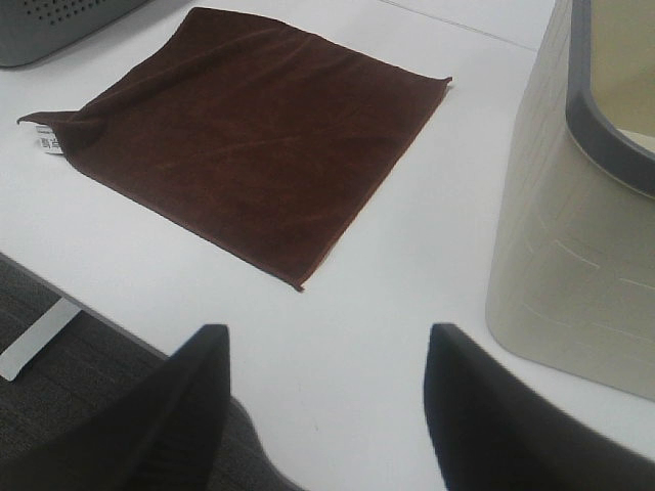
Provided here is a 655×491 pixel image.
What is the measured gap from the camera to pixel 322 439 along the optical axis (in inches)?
13.47

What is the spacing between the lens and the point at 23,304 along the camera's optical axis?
1.380 metres

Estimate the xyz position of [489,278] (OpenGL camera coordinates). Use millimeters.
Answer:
(134, -42, -424)

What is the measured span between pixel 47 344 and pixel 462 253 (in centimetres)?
123.3

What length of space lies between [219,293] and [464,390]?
1.094 ft

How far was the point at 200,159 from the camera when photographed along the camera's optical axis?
0.498 m

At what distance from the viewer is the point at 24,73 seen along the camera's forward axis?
568 millimetres

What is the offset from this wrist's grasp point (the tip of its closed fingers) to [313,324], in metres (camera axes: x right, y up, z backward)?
(-0.011, -0.044, -0.274)

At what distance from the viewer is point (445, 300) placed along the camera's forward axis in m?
0.414

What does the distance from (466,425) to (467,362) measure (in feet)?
0.036

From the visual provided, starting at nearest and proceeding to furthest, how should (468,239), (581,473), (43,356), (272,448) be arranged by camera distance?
(581,473), (272,448), (468,239), (43,356)

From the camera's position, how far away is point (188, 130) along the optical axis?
0.523 metres

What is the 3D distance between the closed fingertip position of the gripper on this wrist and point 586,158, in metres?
0.199

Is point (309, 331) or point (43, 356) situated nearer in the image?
point (309, 331)

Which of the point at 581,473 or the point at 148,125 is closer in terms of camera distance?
the point at 581,473

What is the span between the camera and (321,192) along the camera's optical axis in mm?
479

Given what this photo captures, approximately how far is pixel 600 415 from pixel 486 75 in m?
0.400

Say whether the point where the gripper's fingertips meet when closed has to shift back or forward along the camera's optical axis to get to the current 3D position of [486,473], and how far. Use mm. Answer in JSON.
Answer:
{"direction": "back", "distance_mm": 36}

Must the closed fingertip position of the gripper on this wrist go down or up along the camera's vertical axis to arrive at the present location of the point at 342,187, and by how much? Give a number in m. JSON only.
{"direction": "up", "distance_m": 0.069}

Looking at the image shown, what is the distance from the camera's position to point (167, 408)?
0.080 metres

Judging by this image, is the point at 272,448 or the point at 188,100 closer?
the point at 272,448

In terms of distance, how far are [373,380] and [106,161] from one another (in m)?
0.323

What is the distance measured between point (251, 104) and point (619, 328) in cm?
40.1

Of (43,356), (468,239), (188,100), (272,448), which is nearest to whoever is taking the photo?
(272,448)

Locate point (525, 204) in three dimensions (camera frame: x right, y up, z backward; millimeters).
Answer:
(126, 15, -329)

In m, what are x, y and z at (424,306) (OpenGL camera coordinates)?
(0.077, -0.063, -0.409)

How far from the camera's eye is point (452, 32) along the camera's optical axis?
666mm
